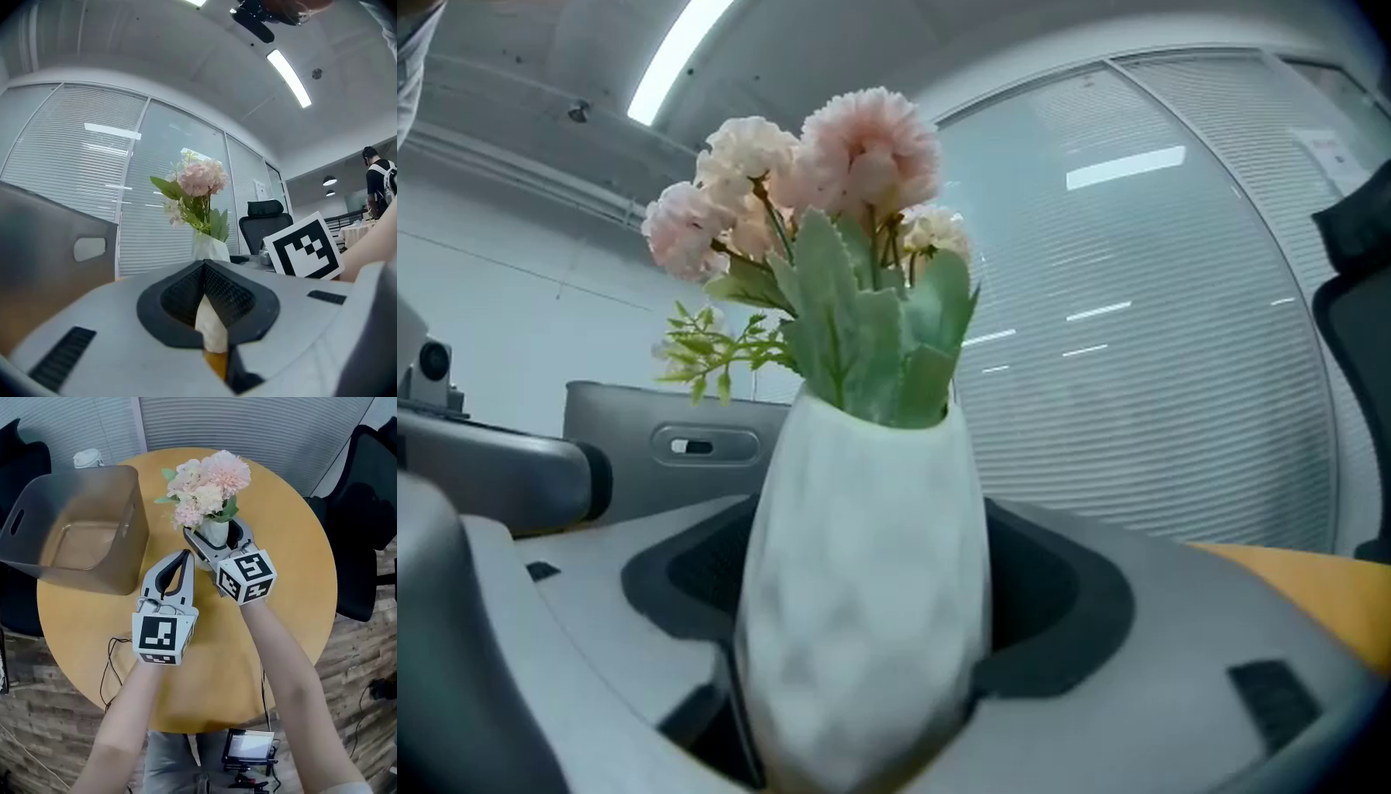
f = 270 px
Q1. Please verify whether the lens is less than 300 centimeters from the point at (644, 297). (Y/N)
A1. Y.

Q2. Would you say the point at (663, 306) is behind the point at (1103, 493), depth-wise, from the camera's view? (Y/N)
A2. Y.

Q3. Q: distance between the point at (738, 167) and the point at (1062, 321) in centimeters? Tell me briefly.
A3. About 75 centimeters apart.

